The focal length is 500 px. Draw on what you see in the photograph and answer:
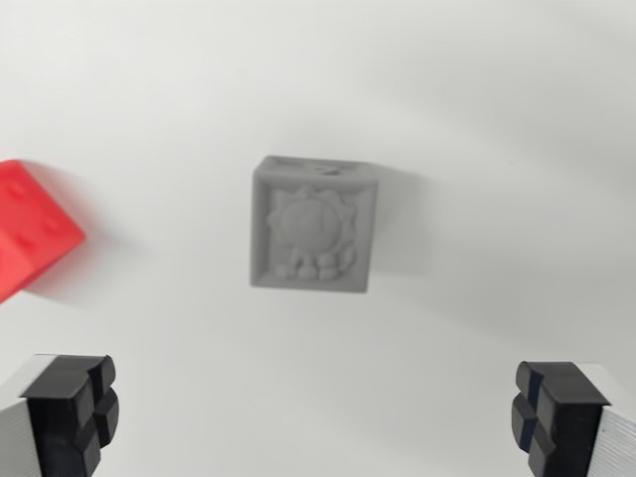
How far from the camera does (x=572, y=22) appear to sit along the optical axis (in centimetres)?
24.7

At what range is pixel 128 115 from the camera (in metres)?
0.258

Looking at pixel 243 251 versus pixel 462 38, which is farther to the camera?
pixel 243 251

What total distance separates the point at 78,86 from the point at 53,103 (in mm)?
16

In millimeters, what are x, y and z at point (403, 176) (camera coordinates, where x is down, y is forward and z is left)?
(-34, 268, -41)

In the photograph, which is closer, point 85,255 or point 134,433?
point 85,255

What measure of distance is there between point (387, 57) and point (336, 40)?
2.6 centimetres

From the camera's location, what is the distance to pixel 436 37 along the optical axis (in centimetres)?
24.8

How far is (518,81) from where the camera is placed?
255 millimetres

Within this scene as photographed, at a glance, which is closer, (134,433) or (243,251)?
(243,251)

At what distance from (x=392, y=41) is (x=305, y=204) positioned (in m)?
0.096

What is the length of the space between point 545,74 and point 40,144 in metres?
0.260

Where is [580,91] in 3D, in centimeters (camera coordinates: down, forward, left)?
(-7.5, 25.6, -12.9)

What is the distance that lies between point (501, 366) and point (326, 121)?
0.176m

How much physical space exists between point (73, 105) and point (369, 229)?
0.538 feet

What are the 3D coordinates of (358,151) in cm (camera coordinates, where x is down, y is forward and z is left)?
(-4.7, 26.4, -1.7)

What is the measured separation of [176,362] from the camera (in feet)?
0.981

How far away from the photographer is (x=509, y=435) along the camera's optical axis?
31.4 cm

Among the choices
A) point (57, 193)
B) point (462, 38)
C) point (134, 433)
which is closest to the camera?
point (462, 38)

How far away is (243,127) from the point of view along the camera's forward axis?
0.854 feet

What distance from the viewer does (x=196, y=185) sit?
0.882 feet

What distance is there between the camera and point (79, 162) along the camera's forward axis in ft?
0.870

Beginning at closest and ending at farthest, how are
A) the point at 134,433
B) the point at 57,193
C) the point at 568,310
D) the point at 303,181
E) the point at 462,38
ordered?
the point at 303,181, the point at 462,38, the point at 57,193, the point at 568,310, the point at 134,433
